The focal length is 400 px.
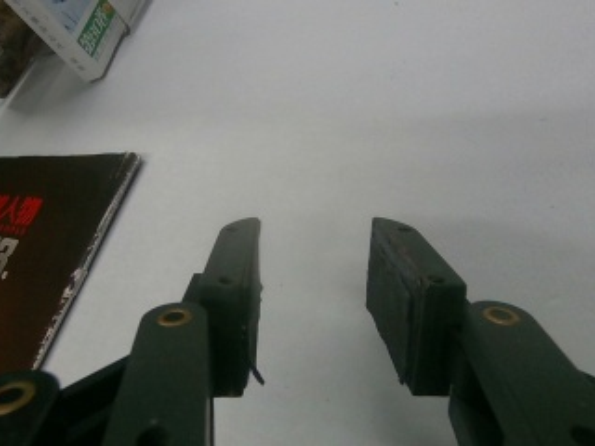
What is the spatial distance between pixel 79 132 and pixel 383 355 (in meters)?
0.237

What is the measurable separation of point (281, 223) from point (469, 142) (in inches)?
2.91

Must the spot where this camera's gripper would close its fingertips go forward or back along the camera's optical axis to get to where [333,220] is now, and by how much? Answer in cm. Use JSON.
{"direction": "forward", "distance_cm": 3.8}

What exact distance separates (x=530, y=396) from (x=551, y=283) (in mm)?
72

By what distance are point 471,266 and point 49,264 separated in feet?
0.629

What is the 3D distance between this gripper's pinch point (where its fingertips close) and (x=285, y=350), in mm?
40

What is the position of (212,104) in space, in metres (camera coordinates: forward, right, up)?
(0.212, -0.045, 0.063)

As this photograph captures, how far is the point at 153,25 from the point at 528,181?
0.880ft

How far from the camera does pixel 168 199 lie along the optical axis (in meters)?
0.191

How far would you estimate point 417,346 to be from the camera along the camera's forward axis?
7.7 centimetres

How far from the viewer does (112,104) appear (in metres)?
0.255

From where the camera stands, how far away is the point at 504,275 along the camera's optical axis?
11.9 cm

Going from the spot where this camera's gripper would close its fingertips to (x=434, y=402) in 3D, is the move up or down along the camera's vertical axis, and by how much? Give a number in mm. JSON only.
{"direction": "down", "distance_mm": 40}

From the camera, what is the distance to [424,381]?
0.256 feet

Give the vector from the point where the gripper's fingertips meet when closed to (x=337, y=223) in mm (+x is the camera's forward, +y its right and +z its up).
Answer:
(36, 11, 8)

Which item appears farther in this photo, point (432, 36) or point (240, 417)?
point (432, 36)

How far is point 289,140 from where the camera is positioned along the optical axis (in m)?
0.178

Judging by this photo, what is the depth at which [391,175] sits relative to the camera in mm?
150

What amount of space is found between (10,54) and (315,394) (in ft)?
1.258

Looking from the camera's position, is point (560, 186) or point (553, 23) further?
point (553, 23)

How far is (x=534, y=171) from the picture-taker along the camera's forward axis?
130 millimetres

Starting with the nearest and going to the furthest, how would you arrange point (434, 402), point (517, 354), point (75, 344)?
1. point (517, 354)
2. point (434, 402)
3. point (75, 344)

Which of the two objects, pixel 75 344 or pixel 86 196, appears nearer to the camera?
pixel 75 344

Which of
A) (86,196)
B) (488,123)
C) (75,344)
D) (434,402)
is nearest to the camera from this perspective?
(434,402)

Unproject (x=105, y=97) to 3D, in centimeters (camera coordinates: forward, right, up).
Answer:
(26.4, -12.9, 8.4)

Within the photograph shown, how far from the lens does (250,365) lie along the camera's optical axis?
78 millimetres

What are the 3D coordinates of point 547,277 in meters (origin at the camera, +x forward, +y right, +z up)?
(0.115, 0.069, -0.015)
